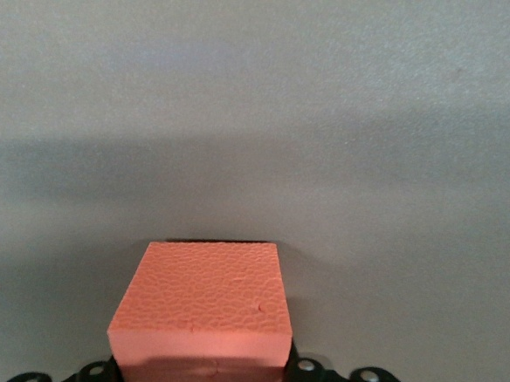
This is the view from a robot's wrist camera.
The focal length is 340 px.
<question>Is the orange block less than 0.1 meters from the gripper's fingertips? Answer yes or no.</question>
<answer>Yes</answer>
